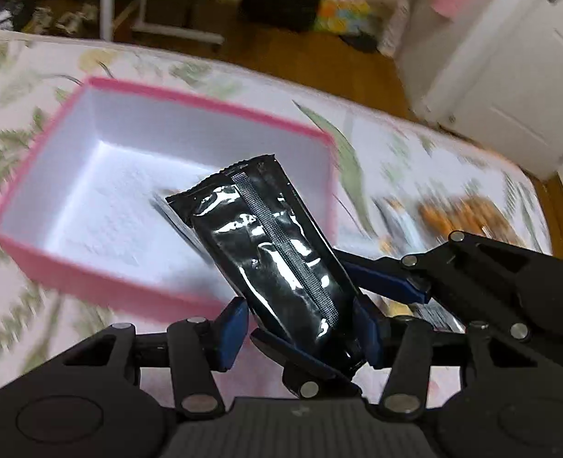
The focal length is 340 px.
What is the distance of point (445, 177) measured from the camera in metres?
0.553

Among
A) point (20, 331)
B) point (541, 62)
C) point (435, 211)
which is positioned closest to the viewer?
point (20, 331)

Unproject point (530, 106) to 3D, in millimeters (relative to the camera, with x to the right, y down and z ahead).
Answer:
(1154, -572, 1226)

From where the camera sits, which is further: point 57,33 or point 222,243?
point 57,33

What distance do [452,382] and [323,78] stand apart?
4.257 ft

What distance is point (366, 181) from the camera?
49.1 cm

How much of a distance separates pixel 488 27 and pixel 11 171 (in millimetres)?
1485

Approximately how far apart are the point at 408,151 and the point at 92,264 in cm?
51.2

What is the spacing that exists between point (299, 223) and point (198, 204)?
0.047 metres

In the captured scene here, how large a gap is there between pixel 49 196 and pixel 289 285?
12.01 inches

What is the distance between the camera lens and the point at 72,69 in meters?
0.454

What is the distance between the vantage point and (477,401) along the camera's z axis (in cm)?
5.5

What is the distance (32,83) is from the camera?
1.367 ft

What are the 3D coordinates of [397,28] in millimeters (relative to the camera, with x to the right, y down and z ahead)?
(602, -1057, 1525)

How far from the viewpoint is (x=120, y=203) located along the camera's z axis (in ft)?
1.229

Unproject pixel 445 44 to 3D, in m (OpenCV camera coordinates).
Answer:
(0.690, -0.787, 1.198)

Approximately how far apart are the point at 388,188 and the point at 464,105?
1.166m

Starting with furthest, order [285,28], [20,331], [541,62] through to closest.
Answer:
[285,28]
[541,62]
[20,331]

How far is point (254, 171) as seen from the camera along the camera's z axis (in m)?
0.164

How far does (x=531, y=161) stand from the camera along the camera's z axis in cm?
149.8

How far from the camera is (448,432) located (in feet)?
0.161

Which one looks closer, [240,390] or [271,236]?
[271,236]
